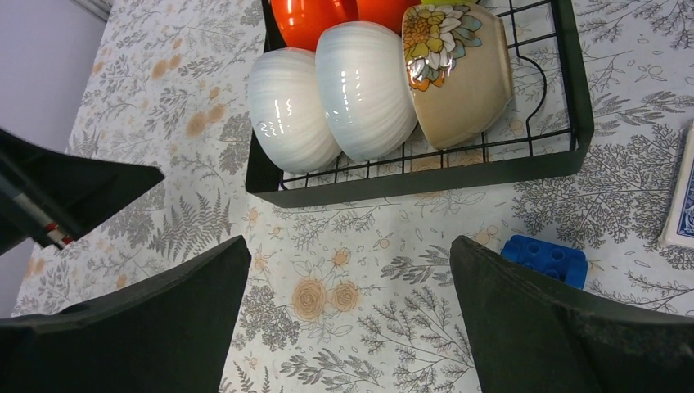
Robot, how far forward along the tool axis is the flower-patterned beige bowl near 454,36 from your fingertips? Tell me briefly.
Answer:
About 15.0 cm.
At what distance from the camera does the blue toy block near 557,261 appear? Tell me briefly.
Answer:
Maybe 25.2 cm.
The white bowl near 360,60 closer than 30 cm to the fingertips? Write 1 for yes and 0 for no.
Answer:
1
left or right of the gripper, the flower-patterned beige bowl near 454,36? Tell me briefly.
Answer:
Right, that's it.
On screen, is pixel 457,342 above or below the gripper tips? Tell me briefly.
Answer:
Pixel 457,342 appears below the gripper tips in the photo.
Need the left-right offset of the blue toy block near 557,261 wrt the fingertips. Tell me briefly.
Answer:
14.9 cm to the right.
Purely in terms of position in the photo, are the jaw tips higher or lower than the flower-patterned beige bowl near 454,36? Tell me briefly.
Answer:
The jaw tips are lower in the photo.
